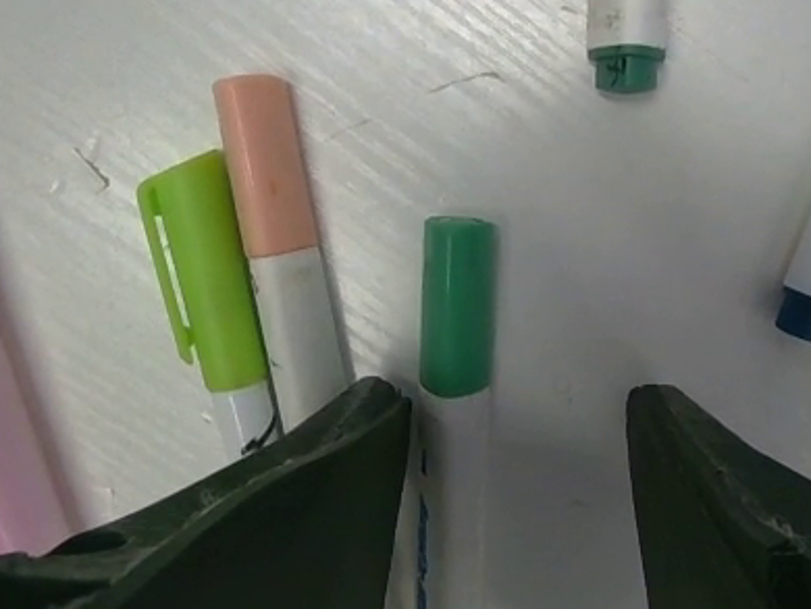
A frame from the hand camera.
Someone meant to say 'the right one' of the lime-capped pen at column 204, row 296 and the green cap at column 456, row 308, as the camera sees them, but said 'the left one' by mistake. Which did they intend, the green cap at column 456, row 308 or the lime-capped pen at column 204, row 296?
the green cap

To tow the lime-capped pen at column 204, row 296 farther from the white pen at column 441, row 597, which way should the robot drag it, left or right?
left

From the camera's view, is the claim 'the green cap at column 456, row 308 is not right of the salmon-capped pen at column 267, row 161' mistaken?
yes

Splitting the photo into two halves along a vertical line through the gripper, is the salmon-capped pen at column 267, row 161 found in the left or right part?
left

